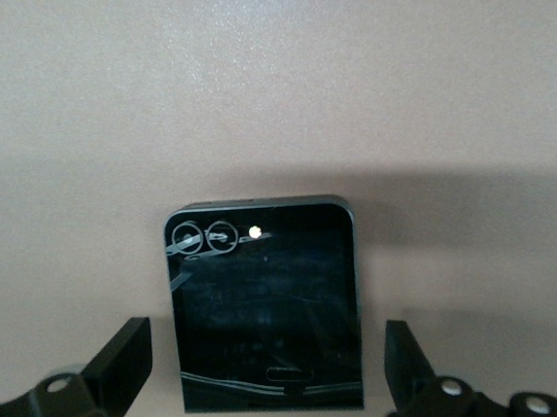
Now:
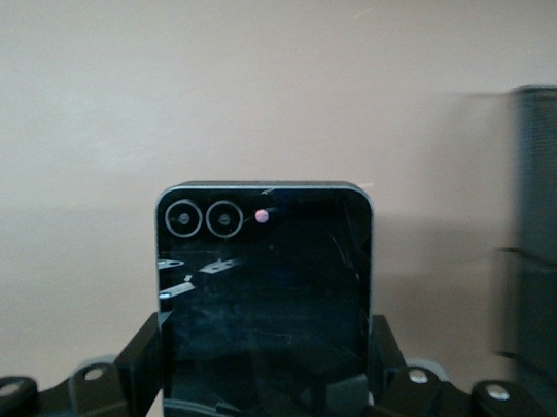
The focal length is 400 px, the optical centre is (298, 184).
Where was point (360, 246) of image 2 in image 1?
moved
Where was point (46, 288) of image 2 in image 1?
[136, 189]
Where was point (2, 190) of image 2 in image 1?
[50, 2]
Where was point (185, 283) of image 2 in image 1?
moved
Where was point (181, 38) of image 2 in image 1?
out of view
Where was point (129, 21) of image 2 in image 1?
out of view
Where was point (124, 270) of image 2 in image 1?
[275, 156]
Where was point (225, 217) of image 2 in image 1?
moved
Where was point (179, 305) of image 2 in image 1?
moved
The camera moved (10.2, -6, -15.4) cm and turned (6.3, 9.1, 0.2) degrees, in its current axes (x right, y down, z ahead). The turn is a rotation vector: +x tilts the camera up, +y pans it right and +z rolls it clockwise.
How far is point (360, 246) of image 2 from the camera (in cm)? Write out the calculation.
Match in image 1: it moved, so can't triangulate
Depth ≈ 13.6 cm
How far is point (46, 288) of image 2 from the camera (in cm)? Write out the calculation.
Match in image 1: (136, 189)
Lens distortion: small
Without the rotation = (136, 189) rotated by (-6.3, -9.1, -0.2) degrees = (55, 236)
Shift in y = 236 − 288 = -52 px
Pixels from centre = 236 − 184 = 52 px
Depth = (focal length × move down − pixels from centre × move ahead) ÷ shift = (400 × (-6) − 52 × (-15.4)) ÷ (-52) = (-2400 − (-800.8)) ÷ (-52) = -1599.2 ÷ (-52) = 30.8 cm
